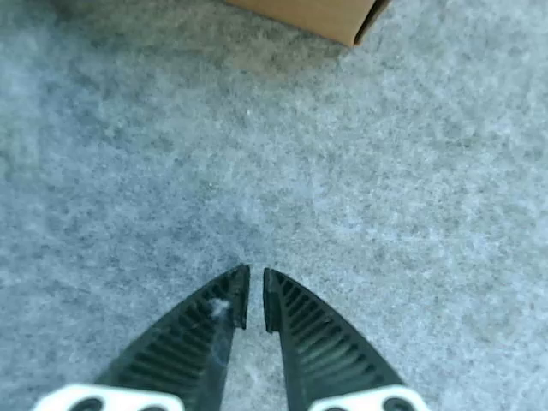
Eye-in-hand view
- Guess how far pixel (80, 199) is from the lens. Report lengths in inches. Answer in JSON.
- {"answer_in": 5.1}
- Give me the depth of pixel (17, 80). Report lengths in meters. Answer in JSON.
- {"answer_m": 0.131}
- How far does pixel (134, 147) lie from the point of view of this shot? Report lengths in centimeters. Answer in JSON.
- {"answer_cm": 13.2}
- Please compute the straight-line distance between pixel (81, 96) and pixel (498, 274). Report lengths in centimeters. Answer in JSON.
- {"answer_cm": 16.1}
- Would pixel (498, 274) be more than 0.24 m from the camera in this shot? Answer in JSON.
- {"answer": false}
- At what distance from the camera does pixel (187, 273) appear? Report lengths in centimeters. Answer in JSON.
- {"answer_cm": 13.0}
